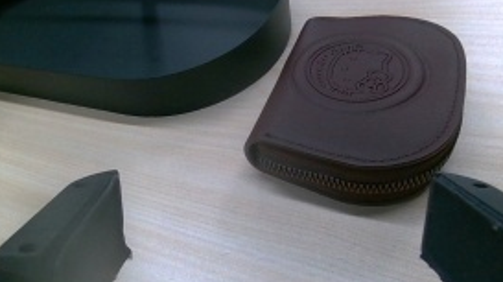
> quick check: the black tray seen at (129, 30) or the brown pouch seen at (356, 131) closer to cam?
The brown pouch.
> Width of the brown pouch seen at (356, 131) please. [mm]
About 85 mm.
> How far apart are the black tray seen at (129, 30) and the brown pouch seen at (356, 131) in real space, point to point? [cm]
About 20.7 cm.
